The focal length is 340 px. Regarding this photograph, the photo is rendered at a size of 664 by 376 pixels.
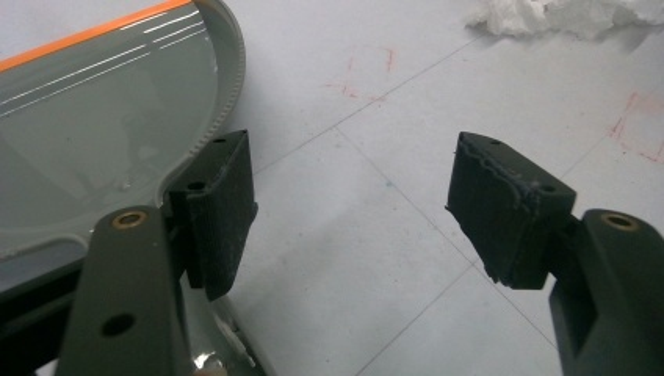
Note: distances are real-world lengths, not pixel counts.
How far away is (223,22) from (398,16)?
112mm

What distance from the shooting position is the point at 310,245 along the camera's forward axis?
0.479 feet

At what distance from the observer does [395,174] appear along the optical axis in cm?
16.4

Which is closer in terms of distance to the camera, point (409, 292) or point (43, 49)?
point (409, 292)

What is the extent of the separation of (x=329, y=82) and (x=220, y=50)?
0.065 m

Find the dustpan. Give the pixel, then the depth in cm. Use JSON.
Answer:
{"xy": [94, 118], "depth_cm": 17.3}

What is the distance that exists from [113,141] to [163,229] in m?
0.123

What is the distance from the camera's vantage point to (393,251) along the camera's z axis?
14.6cm

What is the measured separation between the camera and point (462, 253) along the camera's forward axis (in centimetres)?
14.7

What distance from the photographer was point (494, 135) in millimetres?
178

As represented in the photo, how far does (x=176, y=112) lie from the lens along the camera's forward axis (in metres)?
0.177

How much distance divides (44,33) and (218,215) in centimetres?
21.6

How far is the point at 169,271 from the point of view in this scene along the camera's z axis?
6.3cm

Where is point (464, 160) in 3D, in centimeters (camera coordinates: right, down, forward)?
(3.9, -0.8, 10.0)

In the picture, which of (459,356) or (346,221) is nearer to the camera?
(459,356)

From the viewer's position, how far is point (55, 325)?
2.48 inches

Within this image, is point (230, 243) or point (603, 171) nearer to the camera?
point (230, 243)

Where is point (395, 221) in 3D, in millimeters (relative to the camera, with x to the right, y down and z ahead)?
(28, 15, 153)
